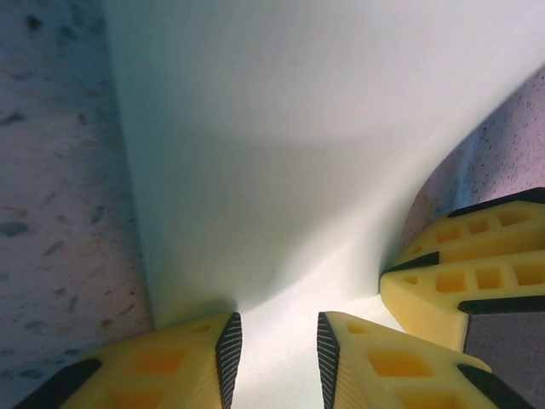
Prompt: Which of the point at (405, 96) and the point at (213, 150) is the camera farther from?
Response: the point at (405, 96)

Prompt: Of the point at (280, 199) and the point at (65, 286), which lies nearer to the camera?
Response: the point at (65, 286)

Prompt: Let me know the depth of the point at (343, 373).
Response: about 2.6 inches

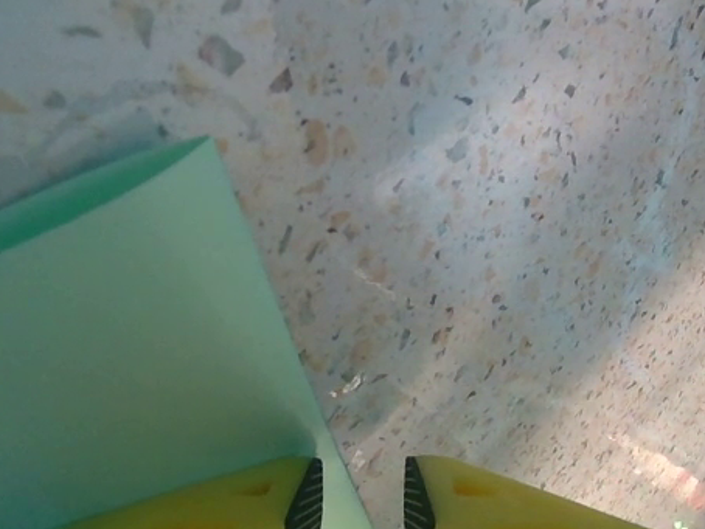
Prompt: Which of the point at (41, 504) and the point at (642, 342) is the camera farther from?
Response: the point at (642, 342)

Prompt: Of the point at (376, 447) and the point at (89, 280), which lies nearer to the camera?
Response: the point at (89, 280)

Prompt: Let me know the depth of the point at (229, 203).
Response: about 2.5 inches

